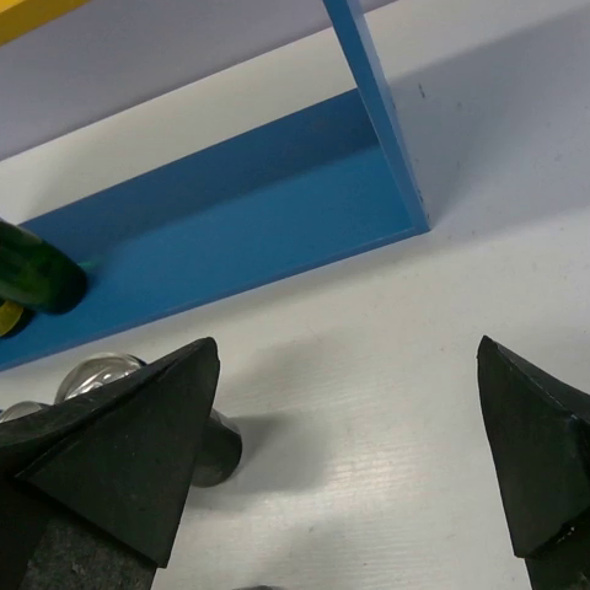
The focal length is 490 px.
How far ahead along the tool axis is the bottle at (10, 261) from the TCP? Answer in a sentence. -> In the pointing direction, the distance still to close between the jaws and the bottle at (10, 261) is 219mm.
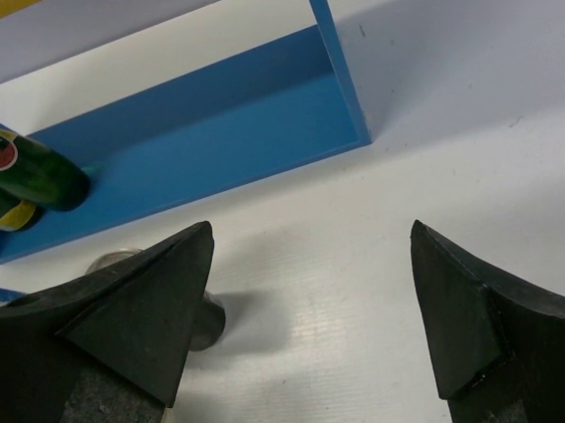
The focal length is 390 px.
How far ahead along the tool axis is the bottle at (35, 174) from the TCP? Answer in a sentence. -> In the pointing direction, the distance still to close between the jaws and the bottle at (35, 174) is 206mm.
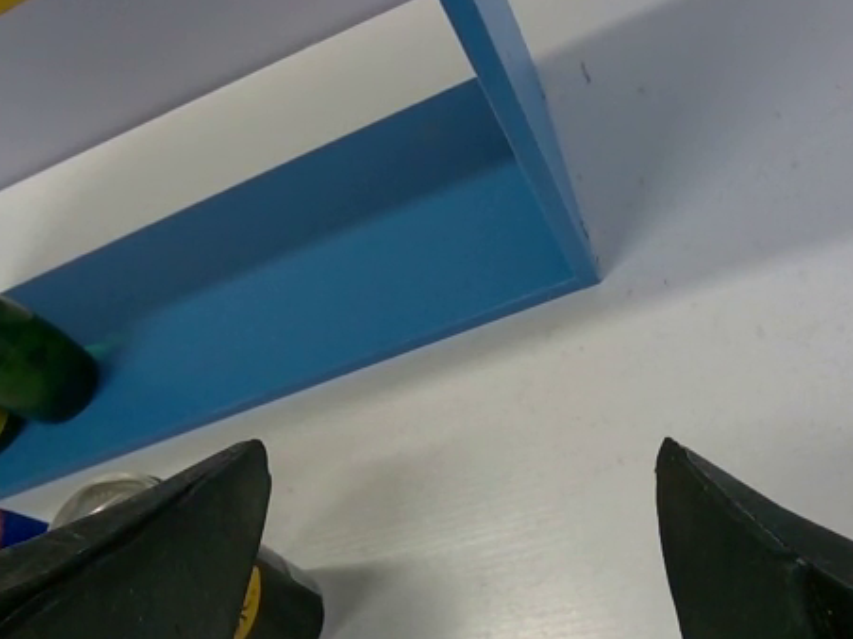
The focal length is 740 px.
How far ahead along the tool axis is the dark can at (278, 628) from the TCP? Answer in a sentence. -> In the pointing direction, the distance still to close between the jaws and the dark can at (278, 628) is 49mm.
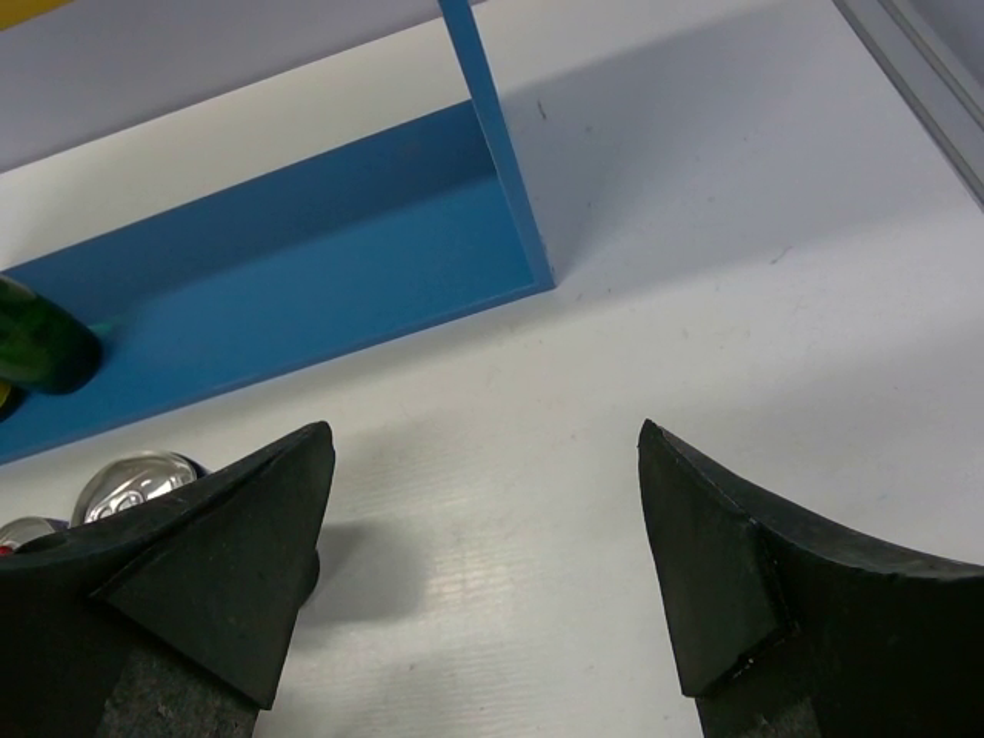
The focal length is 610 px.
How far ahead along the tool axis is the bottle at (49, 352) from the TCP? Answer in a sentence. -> In the pointing direction, the distance still to close between the jaws and the bottle at (49, 352) is 206mm.
